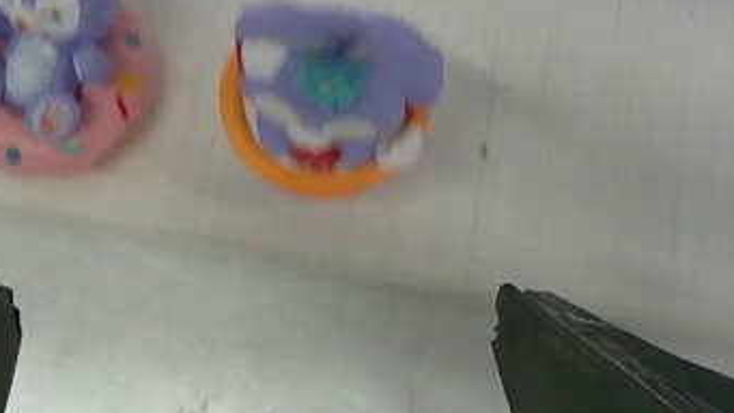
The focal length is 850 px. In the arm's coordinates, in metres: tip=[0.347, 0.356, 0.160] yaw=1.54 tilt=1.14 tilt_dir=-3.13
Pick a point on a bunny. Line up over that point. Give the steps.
Bunny: at (336, 78)
Spot straight below the gripper: (288, 332)
Error right in the image ~ 0.017 m
Error up in the image ~ 0.042 m
Image right, in the arm's axes = (cos(yaw), sin(yaw)) = (cos(1.54), sin(1.54)) = (0.031, 1.000)
Image up, in the arm's axes = (-sin(yaw), cos(yaw)) = (-1.000, 0.031)
Move = error right * image right + error up * image up = 0.017 * (0.031, 1.000) + 0.042 * (-1.000, 0.031) = (-0.041, 0.018) m
Goal = tip + move = (0.347, 0.356) + (-0.041, 0.018) = (0.306, 0.374) m
Length of the move = sqrt((-0.041)**2 + 0.018**2) = 0.045 m
Lined up before moving (within 0.02 m)? 0.045 >= 0.02, so no
